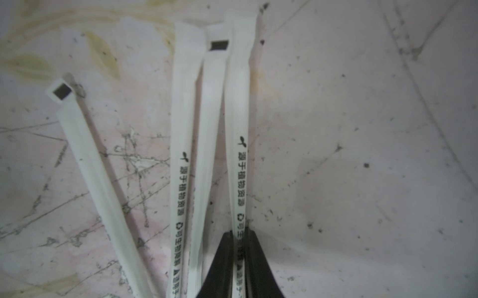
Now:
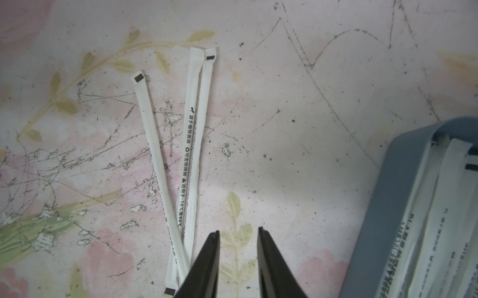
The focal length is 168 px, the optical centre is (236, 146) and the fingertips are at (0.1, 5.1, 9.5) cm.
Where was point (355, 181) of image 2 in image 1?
[466, 264]
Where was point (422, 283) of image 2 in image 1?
out of view
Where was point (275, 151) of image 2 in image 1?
[329, 218]
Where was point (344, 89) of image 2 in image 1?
[476, 101]
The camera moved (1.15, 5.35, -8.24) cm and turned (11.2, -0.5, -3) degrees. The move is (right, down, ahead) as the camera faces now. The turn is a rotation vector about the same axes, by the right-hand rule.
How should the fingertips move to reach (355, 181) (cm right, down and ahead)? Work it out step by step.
Match in image 1: (466, 264)
Lens distortion: small
Without the rotation = (466, 264) rotated by (-11.2, 0.5, 3) degrees = (507, 340)
Parallax in y = 340 - 181 = 159 px
Pixels from centre = 340 - 146 = 194 px
Depth = (focal length × move down - pixels from centre × move ahead) / parallax = (168 × 5.35 - 194 × (-8.24)) / 159 = (898.8 - (-1598.56)) / 159 = 2497.36 / 159 = 15.7 cm
Right of the camera ≈ 11.1 cm
Down from the camera ≈ 3.1 cm
Offset = (right, down, depth) - fingertips = (11.1, 3.1, 15.7) - (0.1, 5.1, 9.5) = (11.0, -2.0, 6.2) cm
If I closed now, would that point be between the fingertips? no
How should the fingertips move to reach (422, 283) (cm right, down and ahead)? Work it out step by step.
Match in image 1: out of view, so can't triangulate
Depth ≈ 14.1 cm
Right of the camera ≈ 15.7 cm
Down from the camera ≈ 10.8 cm
Offset = (right, down, depth) - fingertips = (15.7, 10.8, 14.1) - (0.1, 5.1, 9.5) = (15.6, 5.7, 4.6) cm
If I closed now, would that point be between the fingertips? no
